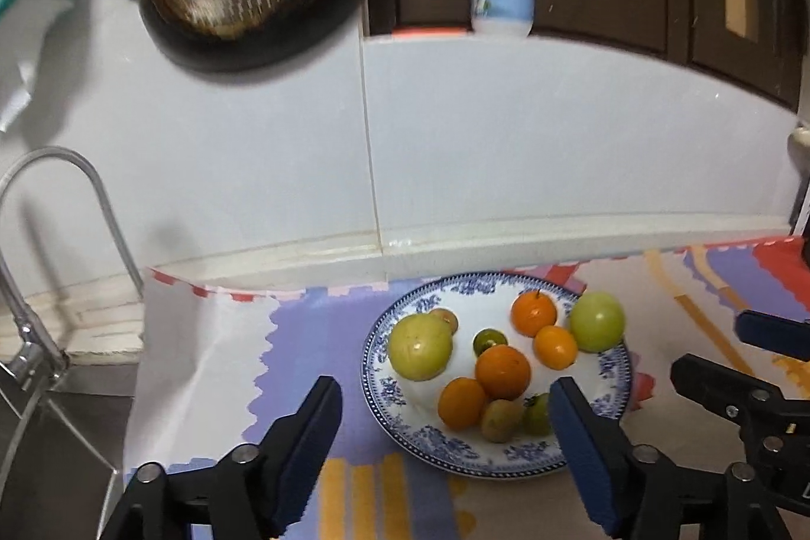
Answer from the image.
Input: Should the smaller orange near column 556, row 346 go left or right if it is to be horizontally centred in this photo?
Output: Left
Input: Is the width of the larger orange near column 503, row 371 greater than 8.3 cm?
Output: No
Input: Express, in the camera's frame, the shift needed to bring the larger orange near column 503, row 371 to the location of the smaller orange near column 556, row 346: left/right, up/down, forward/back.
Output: Right 4.6 cm, then up 1.1 cm, then forward 3.0 cm
